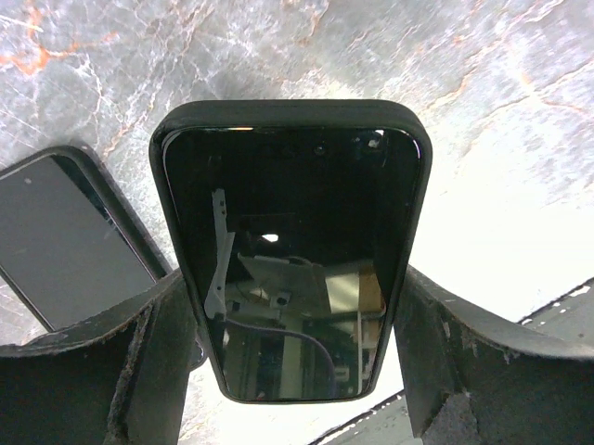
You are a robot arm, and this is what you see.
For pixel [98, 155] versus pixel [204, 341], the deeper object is pixel [98, 155].
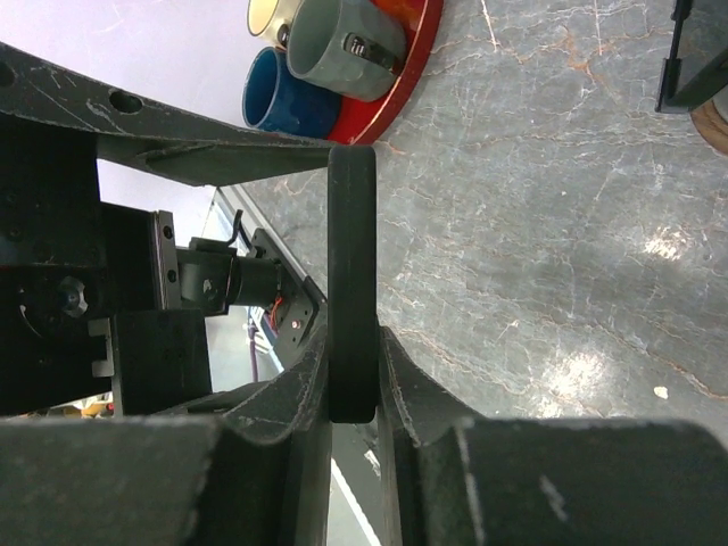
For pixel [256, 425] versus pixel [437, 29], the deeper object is pixel [437, 29].
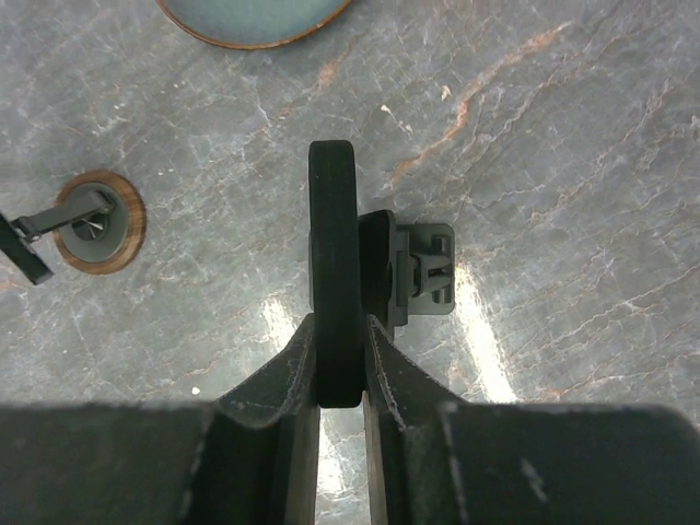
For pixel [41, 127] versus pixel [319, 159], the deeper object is pixel [41, 127].
